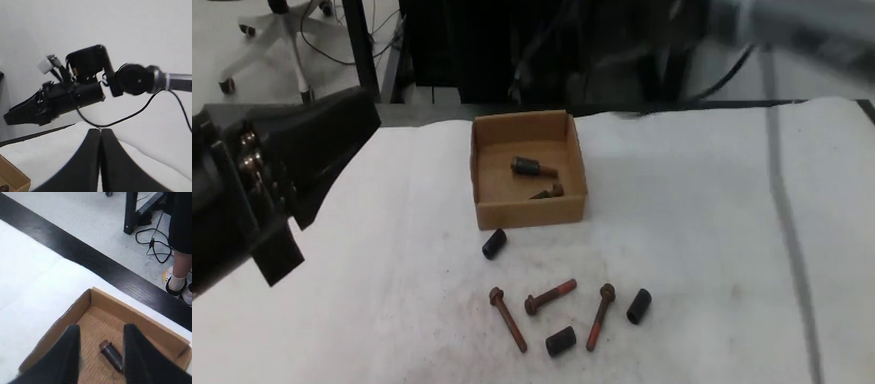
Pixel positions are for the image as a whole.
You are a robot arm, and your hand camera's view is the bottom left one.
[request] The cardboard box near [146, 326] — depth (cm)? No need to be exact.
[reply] approximately 33 cm
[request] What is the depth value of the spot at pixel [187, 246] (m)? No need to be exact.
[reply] approximately 0.87 m
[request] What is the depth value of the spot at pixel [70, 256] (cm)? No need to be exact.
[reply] approximately 42 cm
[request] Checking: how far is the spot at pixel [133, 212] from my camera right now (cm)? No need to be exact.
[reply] approximately 130 cm
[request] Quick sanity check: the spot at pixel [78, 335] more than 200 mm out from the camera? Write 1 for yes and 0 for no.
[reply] 0
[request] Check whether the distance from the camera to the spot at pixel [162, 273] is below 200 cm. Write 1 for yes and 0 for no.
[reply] 1
